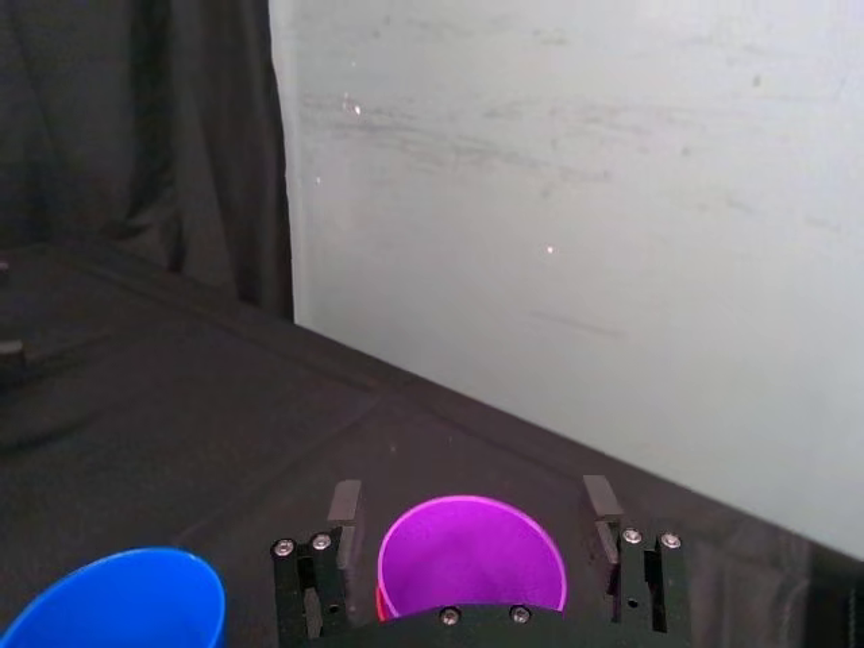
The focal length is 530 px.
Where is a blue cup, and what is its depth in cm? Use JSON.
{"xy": [139, 597], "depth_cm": 19.6}
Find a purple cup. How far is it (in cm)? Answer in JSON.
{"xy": [461, 550], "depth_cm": 23.8}
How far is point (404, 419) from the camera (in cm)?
40.7
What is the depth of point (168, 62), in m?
0.72
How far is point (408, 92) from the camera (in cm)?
70.0
